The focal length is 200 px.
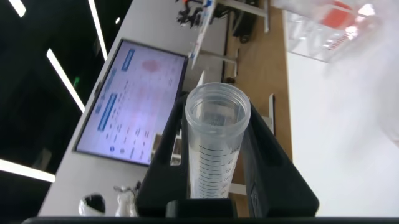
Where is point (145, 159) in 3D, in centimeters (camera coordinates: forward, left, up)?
(266.9, 67.8, -63.3)

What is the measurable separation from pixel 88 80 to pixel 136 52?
9.717ft

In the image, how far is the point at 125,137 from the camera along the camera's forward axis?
2723 millimetres

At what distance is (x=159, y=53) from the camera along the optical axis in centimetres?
336.1

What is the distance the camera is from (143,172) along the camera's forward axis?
2910mm

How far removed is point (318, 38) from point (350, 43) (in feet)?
0.139

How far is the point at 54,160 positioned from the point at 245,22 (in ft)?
18.300

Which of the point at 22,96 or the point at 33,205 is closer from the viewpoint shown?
the point at 22,96

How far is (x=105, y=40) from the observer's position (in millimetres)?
5626

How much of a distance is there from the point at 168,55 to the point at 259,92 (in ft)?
5.950

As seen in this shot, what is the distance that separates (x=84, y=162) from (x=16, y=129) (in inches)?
90.75

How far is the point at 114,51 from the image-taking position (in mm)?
3254

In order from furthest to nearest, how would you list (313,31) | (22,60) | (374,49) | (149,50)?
(22,60) > (149,50) > (313,31) > (374,49)

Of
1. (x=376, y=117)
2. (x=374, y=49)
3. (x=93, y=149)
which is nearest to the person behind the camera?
(x=376, y=117)

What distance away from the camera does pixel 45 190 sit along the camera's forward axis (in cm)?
514.7

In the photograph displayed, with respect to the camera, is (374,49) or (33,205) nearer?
(374,49)

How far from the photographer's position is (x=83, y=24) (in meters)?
4.729

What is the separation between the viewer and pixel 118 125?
2.761 m

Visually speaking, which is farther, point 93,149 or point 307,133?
point 93,149

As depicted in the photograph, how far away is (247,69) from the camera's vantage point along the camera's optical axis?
2.752 metres

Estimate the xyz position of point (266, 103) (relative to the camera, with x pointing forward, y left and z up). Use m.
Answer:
(1.984, -0.694, 0.083)

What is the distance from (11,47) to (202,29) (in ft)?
10.957

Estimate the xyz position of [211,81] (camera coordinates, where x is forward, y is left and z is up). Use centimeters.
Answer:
(382.3, -29.5, 56.0)
